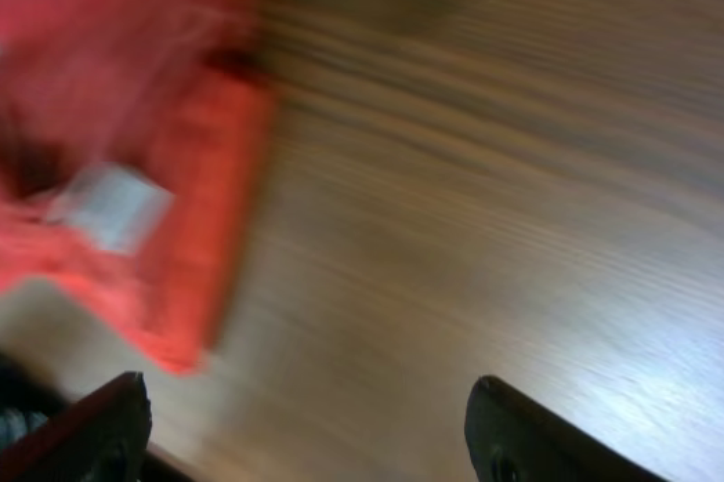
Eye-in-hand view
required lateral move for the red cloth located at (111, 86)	Left
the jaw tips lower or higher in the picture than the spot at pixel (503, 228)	Lower
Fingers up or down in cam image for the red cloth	Up
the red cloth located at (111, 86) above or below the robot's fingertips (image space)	Above
